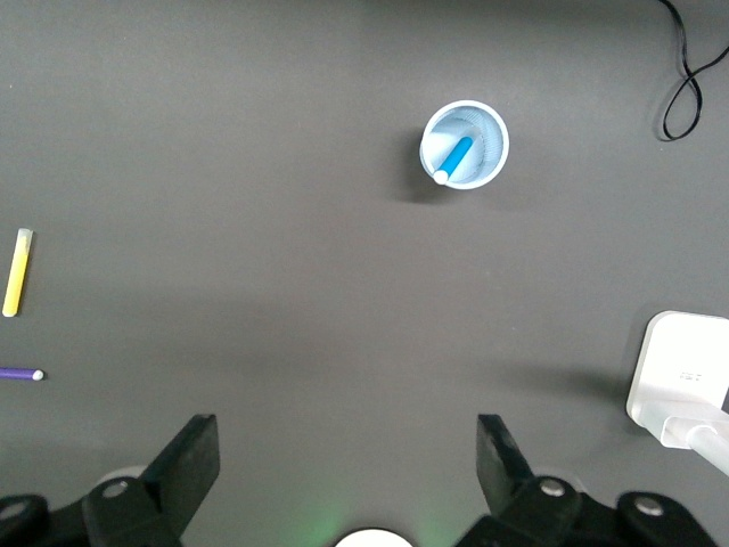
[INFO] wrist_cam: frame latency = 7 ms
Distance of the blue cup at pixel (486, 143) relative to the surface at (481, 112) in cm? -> 5.6 cm
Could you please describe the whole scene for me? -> A plain grey surface is seen from above, with the two black fingers of a gripper at the bottom edge. A round white and pale blue container with a blue pen-like item in it stands in the upper part, and a yellow and a purple pen-like item lie at the left. A white device with rounded corners is at the right, and a black cable is in the upper right corner.
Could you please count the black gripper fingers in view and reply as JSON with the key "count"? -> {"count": 2}
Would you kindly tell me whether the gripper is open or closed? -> It is open.
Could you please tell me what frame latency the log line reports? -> 7 ms
